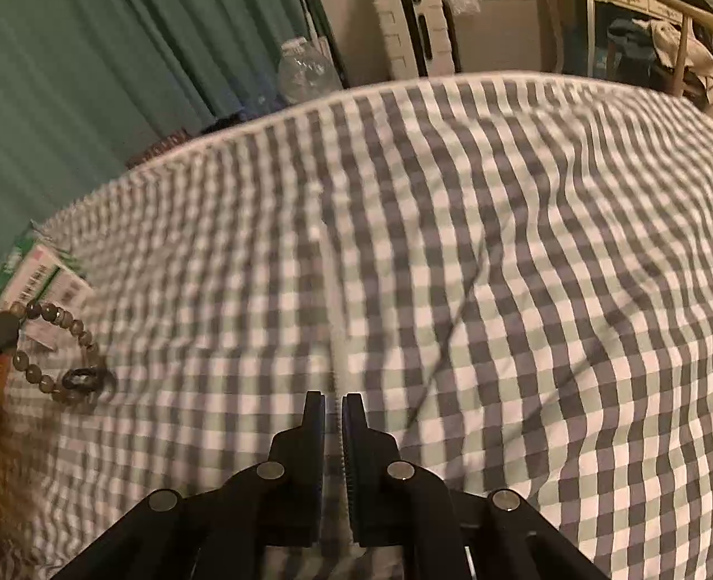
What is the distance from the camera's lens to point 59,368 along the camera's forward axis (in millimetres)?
216

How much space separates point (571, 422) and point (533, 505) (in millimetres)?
37

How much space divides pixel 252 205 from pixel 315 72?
1.171 metres

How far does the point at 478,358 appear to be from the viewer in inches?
5.68

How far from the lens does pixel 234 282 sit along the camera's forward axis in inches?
7.98

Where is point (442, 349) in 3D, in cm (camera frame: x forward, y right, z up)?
(15.1, 3.9, -2.6)

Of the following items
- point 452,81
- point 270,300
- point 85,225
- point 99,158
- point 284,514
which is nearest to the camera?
point 284,514

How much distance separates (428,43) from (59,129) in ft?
4.622

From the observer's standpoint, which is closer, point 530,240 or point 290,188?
point 530,240

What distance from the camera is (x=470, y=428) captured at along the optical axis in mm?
130

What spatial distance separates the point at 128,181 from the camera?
31.0cm

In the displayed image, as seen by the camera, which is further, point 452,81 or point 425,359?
point 452,81

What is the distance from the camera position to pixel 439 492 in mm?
65

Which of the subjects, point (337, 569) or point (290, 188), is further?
point (290, 188)

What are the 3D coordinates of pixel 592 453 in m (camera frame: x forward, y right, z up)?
(0.106, 0.099, -0.064)

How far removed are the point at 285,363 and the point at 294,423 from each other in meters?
0.031

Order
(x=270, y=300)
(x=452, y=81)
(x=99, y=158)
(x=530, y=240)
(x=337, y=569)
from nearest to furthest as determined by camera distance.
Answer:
1. (x=337, y=569)
2. (x=530, y=240)
3. (x=270, y=300)
4. (x=452, y=81)
5. (x=99, y=158)

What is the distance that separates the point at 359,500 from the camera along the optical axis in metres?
0.067

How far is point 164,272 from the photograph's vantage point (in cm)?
22.8

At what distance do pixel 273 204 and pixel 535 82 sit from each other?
23.0 centimetres

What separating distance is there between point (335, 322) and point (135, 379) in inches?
5.42

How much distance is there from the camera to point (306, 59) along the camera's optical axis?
1086 millimetres

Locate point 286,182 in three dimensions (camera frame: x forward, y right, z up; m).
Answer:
(0.227, -0.047, 0.074)
